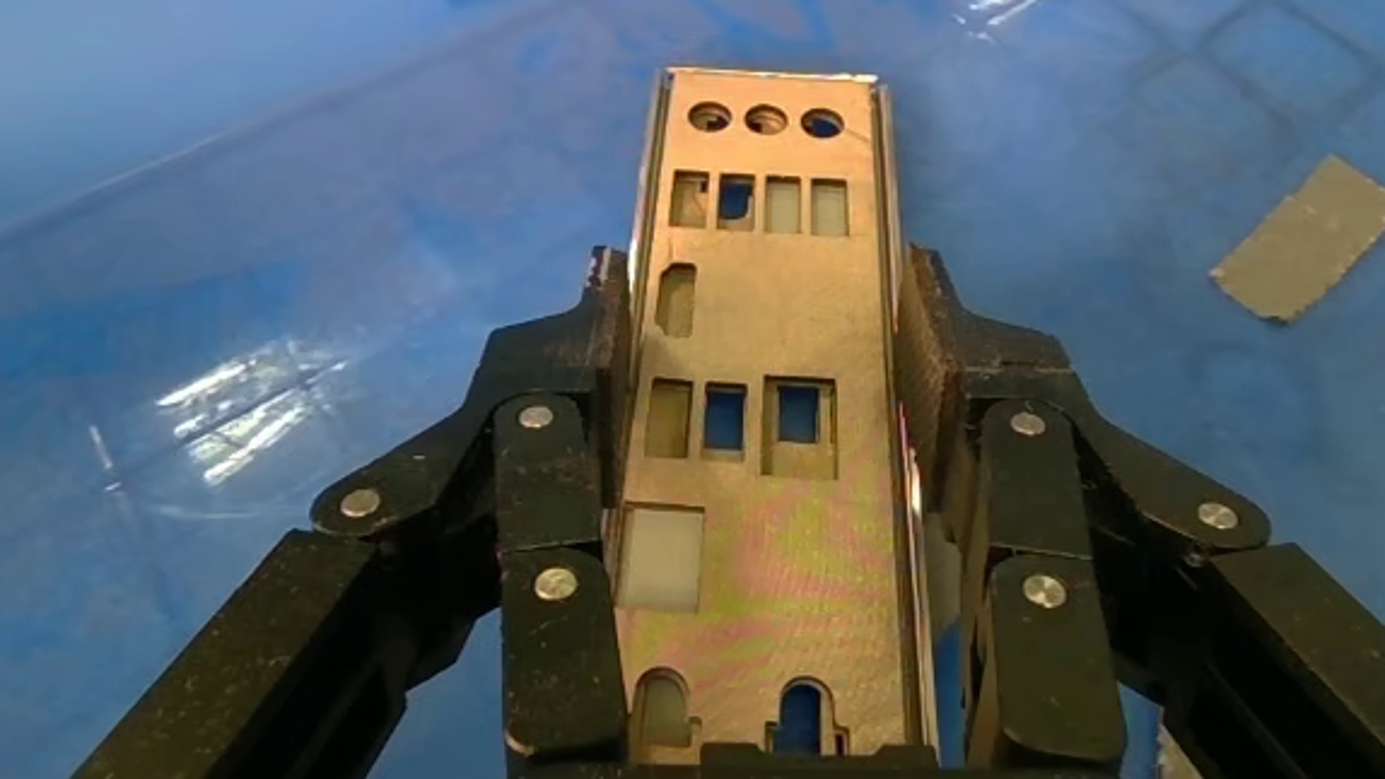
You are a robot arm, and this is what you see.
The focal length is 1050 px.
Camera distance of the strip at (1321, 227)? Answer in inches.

8.6 in

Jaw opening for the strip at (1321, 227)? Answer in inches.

0.7 in

